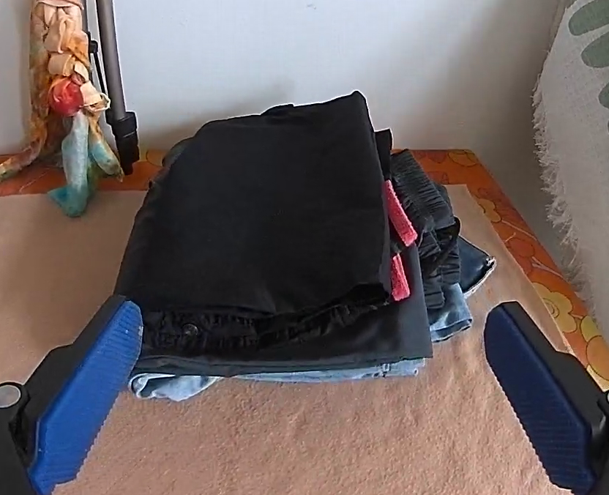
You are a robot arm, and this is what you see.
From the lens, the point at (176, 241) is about 283 mm away.
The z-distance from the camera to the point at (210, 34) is 434 mm.
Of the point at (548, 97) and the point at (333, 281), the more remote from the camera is the point at (548, 97).
